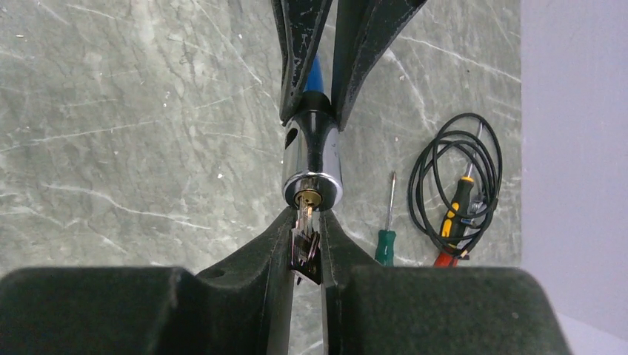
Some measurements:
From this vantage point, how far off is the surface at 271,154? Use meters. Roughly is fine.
0.33
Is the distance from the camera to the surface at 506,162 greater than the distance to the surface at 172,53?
Yep
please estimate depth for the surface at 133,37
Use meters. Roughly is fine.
0.26
